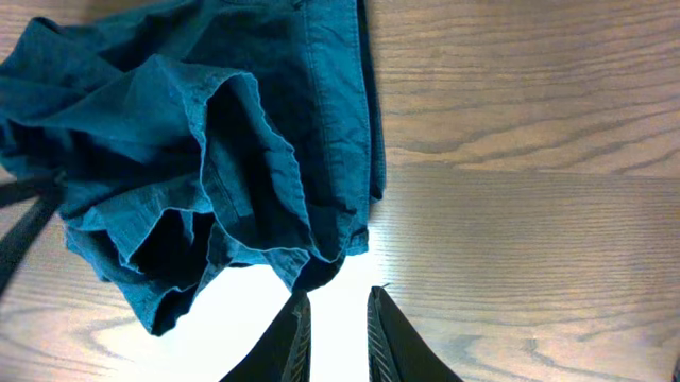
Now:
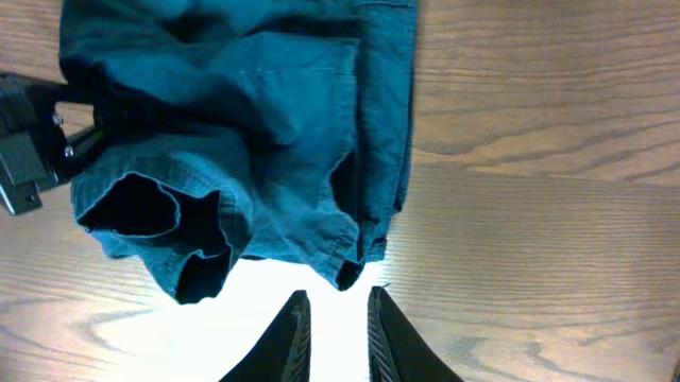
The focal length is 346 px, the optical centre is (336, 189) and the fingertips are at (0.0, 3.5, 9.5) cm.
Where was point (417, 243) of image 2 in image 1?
[408, 242]
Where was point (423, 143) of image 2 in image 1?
[409, 143]
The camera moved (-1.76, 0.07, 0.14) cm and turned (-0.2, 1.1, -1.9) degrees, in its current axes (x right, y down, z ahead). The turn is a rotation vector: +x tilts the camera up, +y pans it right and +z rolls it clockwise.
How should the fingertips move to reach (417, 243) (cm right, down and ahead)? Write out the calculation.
In image 1: (408, 242)
Lens distortion: small
Corrected for the turn = (408, 242) rotated by (0.2, -1.1, 1.9) degrees = (399, 243)
Parallax in x = 399 − 417 = -18 px
Pixels from centre = 399 − 336 = 63 px
Depth = (focal length × move right − pixels from centre × move ahead) ÷ parallax = (346 × (-1.76) − 63 × 0.14) ÷ (-18) = (-608.96 − 8.82) ÷ (-18) = -617.78 ÷ (-18) = 34.3 cm
Right of the camera = (x − centre x) × depth ÷ focal length = (417 − 336) × 34.3 ÷ 346 = 8.0 cm
Down from the camera = (y − centre y) × depth ÷ focal length = (243 − 189) × 34.3 ÷ 346 = 5.4 cm
Offset = (right, down, depth) − fingertips = (8.0, 5.4, 34.3) − (0.0, 3.5, 9.5) = (8.0, 1.9, 24.8) cm
Would closing now pinch that exact spot? no
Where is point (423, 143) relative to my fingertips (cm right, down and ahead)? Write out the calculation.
In image 1: (409, 143)
Lens distortion: small
Corrected for the turn = (409, 143) rotated by (0.2, -1.1, 1.9) degrees = (404, 144)
Parallax in x = 404 − 423 = -19 px
Pixels from centre = 404 − 336 = 68 px
Depth = (focal length × move right − pixels from centre × move ahead) ÷ parallax = (346 × (-1.76) − 68 × 0.14) ÷ (-19) = (-608.96 − 9.52) ÷ (-19) = -618.48 ÷ (-19) = 32.6 cm
Right of the camera = (x − centre x) × depth ÷ focal length = (423 − 336) × 32.6 ÷ 346 = 8.2 cm
Down from the camera = (y − centre y) × depth ÷ focal length = (143 − 189) × 32.6 ÷ 346 = -4.3 cm
Offset = (right, down, depth) − fingertips = (8.2, -4.3, 32.6) − (0.0, 3.5, 9.5) = (8.2, -7.8, 23.1) cm
Would closing now pinch that exact spot? no
